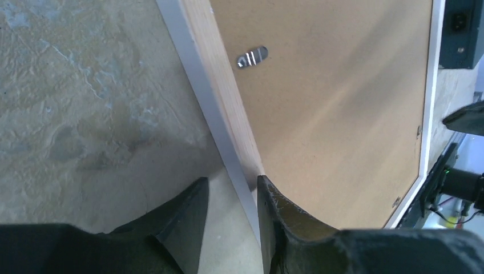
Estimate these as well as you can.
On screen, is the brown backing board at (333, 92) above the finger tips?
Yep.
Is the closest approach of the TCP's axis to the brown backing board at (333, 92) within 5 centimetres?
Nope.
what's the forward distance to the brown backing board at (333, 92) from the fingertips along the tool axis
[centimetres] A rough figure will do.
Approximately 9 centimetres.
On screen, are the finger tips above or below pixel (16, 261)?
Above.
